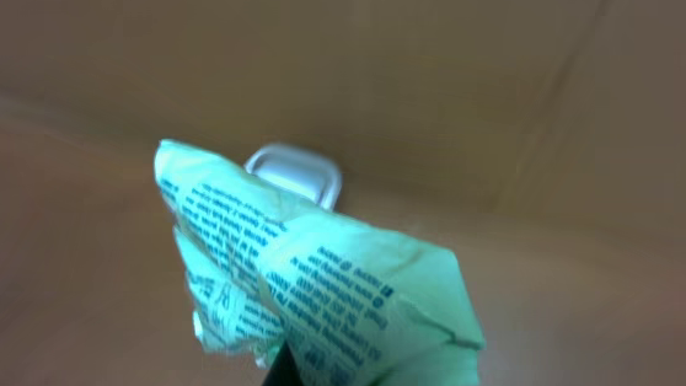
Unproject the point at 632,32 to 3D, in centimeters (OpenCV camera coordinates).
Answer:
(16.6, -9.2, 22.1)

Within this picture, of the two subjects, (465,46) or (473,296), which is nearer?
(465,46)

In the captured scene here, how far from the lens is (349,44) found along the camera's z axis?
0.279 metres

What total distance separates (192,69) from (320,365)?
1.094ft

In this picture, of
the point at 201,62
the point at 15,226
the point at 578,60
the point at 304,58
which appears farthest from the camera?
the point at 15,226

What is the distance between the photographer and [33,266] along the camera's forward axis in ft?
1.332

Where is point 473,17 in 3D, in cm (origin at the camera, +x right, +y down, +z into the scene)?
(7.9, -10.6, 23.9)

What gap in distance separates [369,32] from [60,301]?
14.78 inches

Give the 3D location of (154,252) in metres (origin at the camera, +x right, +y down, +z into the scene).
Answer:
(-0.192, 0.061, 0.411)

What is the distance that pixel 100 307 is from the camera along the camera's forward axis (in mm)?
381

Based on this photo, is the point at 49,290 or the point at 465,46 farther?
the point at 49,290

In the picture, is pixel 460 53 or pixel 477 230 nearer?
pixel 460 53

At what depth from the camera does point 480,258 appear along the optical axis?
39.8 centimetres

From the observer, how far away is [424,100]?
0.304 meters

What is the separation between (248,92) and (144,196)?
0.628ft

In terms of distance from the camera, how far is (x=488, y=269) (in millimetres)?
391

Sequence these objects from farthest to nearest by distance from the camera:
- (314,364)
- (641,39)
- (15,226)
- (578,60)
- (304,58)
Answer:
1. (15,226)
2. (304,58)
3. (578,60)
4. (641,39)
5. (314,364)

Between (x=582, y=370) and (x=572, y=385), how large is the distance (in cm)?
1.7

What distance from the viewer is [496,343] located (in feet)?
1.161

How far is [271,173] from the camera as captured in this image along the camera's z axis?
0.383m

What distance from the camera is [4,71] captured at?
44.2cm

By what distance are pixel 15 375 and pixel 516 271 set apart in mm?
465

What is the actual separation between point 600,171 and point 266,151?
30.4cm
